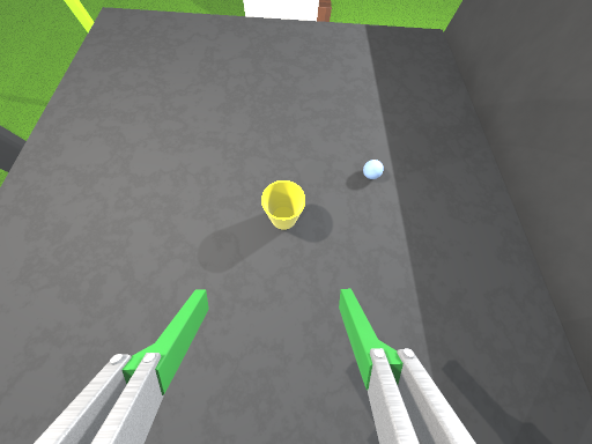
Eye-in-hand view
[request] Give me the depth of the ball at (372, 169). Use a full sentence.
[reply] In this image, the depth of the ball at (372, 169) is roughly 41.5 cm.
[request] Who is nearer to the camera, point (280, 359) or the cup at (283, 202)? Use a full sentence.
[reply] Comparing point (280, 359) and the cup at (283, 202), the smaller distance from the camera belongs to point (280, 359).
[request] How much more remote from the camera is point (420, 197) than point (113, 275)? Use a full sentence.
[reply] Measured from the camera, point (420, 197) sits behind point (113, 275) by 8.6 cm.
[request] Tell me which of point (212, 273) and point (179, 110) is more distant from the lens. Use a full sentence.
[reply] Seen from the camera, of point (212, 273) and point (179, 110) the further one is point (179, 110).
[request] Where along the depth axis is point (2, 214), counting from the camera? Use a full sentence.
[reply] Seen from the camera, point (2, 214) lies at a depth of 38.0 cm.
